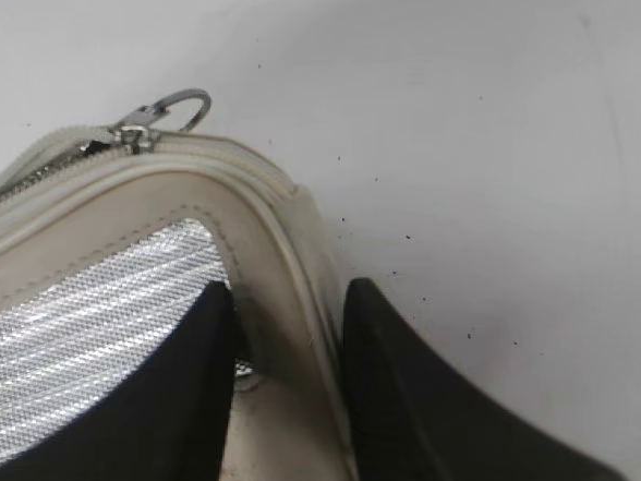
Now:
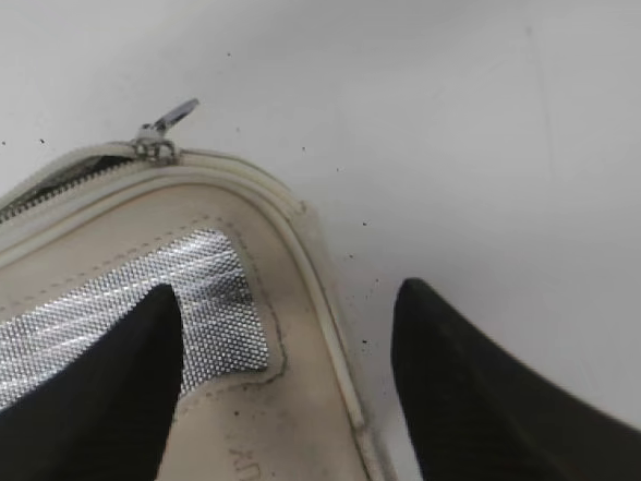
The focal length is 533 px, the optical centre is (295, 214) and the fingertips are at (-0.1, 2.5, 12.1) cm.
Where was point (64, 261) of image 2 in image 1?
[42, 257]
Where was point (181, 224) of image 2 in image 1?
[159, 214]
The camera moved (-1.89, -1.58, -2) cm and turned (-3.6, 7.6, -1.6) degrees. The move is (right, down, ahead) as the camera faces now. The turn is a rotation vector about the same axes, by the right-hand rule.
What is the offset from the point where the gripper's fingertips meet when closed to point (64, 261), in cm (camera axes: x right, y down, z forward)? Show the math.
Same point in image 1: (42, 257)
Lens distortion: small
Without the rotation = (42, 257) rotated by (3.6, -7.6, 1.6) degrees = (-51, 217)
Shift in x = -51 - 64 = -115 px
Pixels from centre = -51 - 295 = -346 px
Depth = (focal length · move right - pixels from centre · move ahead) / shift = (533 · (-1.89) - (-346) · (-2)) / (-115) = (-1007.37 - 692) / (-115) = -1699.37 / (-115) = 14.8 cm
Right of the camera = (x - centre x) · depth / focal length = (64 - 295) · 14.8 / 533 = -6.4 cm
Down from the camera = (y - centre y) · depth / focal length = (261 - 214) · 14.8 / 533 = 1.3 cm
From the fingertips = (right, down, depth) - fingertips = (-6.4, 1.3, 14.8) - (-0.1, 2.5, 12.1) = (-6.3, -1.2, 2.7) cm
Between the fingers? no
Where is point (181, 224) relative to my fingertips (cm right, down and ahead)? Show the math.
Same point in image 1: (159, 214)
Lens distortion: small
Without the rotation = (159, 214) rotated by (3.6, -7.6, 1.6) degrees = (81, 175)
Shift in x = 81 - 181 = -100 px
Pixels from centre = 81 - 295 = -214 px
Depth = (focal length · move right - pixels from centre · move ahead) / shift = (533 · (-1.89) - (-214) · (-2)) / (-100) = (-1007.37 - 428) / (-100) = -1435.37 / (-100) = 14.4 cm
Right of the camera = (x - centre x) · depth / focal length = (181 - 295) · 14.4 / 533 = -3.1 cm
Down from the camera = (y - centre y) · depth / focal length = (224 - 214) · 14.4 / 533 = 0.3 cm
From the fingertips = (right, down, depth) - fingertips = (-3.1, 0.3, 14.4) - (-0.1, 2.5, 12.1) = (-3.0, -2.2, 2.3) cm
Between the fingers? no
